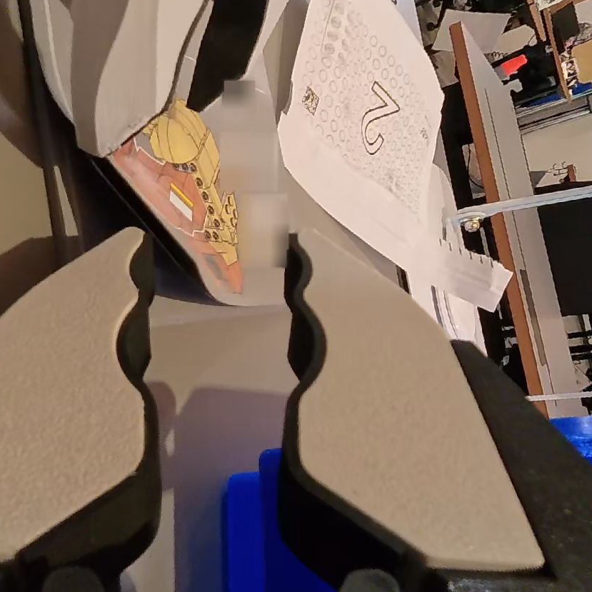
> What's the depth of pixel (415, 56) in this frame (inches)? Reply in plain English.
From the viewpoint of this photo, pixel (415, 56) is 14 in away.
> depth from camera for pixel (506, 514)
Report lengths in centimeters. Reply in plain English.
The distance from the camera to pixel (506, 514) is 7 cm.
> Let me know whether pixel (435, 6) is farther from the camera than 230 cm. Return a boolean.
True
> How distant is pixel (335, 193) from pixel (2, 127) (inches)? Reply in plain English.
The real-world distance between pixel (2, 127) and pixel (335, 193) is approximately 7 in.
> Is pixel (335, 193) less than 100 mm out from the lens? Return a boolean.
False
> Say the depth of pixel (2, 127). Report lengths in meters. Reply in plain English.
The distance between the lens and pixel (2, 127) is 0.13 m.
